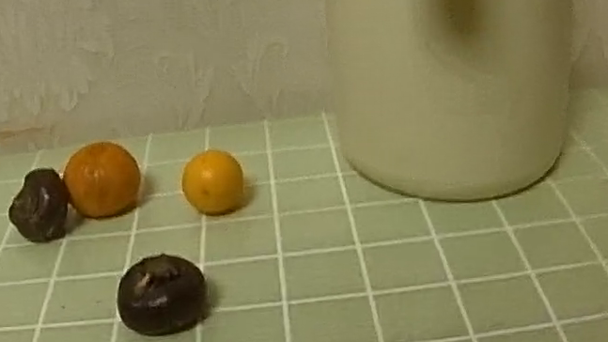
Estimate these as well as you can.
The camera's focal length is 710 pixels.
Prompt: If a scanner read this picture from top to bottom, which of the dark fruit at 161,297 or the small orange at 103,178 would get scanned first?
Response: The small orange.

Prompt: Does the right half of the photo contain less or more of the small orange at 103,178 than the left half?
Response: Less.

